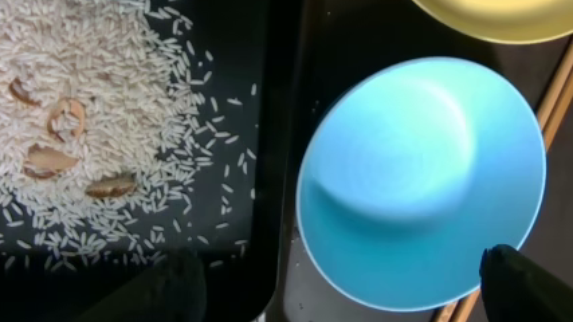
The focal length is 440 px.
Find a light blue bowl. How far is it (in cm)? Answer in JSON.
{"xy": [422, 179], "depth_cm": 24.4}
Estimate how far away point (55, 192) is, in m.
0.199
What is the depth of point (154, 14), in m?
0.196
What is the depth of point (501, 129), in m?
0.219
